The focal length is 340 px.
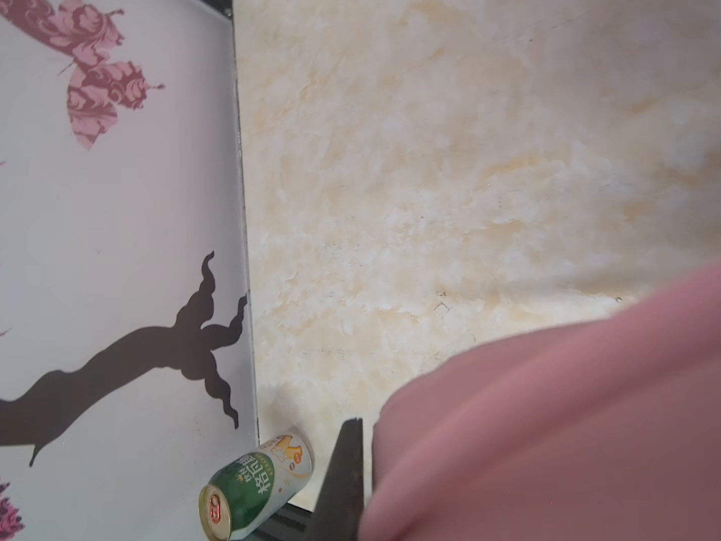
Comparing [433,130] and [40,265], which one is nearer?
[433,130]

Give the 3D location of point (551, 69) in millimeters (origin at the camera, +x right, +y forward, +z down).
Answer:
(162, 273, -159)

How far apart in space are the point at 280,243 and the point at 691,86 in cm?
42.3

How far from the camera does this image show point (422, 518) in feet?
0.35

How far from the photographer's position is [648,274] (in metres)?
0.25

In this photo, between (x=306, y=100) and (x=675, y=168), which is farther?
(x=306, y=100)

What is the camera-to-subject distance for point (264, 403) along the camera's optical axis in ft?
1.60

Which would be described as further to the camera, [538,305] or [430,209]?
[430,209]

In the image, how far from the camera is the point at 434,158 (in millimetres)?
334

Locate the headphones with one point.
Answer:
(615, 430)

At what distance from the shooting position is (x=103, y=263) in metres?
0.42

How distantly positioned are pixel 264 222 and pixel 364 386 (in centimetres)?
24.6

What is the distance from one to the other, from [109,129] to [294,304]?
0.31 metres

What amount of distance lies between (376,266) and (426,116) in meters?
0.16

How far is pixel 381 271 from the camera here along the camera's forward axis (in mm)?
374

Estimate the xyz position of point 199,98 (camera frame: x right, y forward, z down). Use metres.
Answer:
(-0.254, 0.525, -0.253)

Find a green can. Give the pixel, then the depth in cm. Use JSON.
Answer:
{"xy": [256, 482], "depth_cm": 37.2}

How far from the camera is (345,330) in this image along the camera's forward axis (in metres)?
0.41

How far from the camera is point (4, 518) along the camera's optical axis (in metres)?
0.34
